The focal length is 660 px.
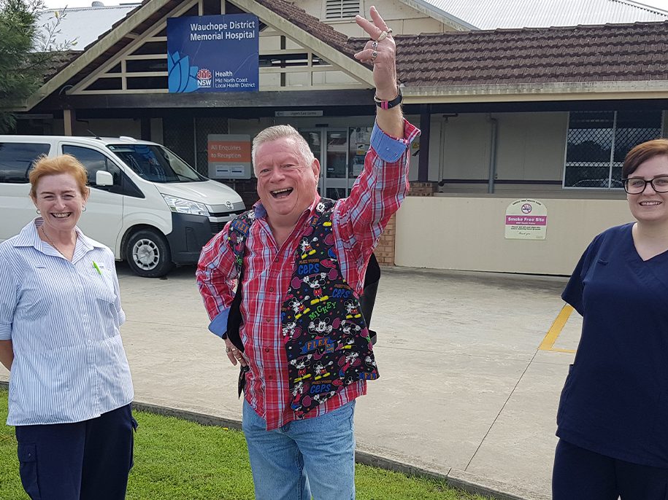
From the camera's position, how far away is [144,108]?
12530mm

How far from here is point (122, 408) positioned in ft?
8.90

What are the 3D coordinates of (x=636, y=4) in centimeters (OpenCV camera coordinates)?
(794, -647, 1717)

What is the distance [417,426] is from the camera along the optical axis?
434 cm

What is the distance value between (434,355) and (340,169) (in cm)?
875

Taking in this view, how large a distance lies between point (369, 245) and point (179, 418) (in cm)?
271

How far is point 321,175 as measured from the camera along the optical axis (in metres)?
14.3

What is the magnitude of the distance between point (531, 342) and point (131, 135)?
11.9m

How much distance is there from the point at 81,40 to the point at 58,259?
1762 centimetres

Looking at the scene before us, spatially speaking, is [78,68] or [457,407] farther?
[78,68]

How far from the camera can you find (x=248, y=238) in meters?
2.40

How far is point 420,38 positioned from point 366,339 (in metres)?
10.8

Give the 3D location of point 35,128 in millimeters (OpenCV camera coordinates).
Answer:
(-7045, -2870, 15783)

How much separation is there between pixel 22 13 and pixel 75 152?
3.97 m

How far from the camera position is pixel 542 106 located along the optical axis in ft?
38.5

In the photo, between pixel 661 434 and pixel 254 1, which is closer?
pixel 661 434

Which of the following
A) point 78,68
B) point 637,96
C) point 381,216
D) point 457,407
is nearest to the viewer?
point 381,216

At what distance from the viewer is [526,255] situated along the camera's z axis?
34.2 feet

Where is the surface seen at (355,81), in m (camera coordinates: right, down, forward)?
(0.36, -2.90, 11.33)

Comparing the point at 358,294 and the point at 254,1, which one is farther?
the point at 254,1

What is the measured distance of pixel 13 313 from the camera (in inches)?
99.7

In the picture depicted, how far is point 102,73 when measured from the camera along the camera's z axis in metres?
12.1

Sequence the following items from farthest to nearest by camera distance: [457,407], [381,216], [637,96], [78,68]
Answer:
[78,68] > [637,96] > [457,407] > [381,216]
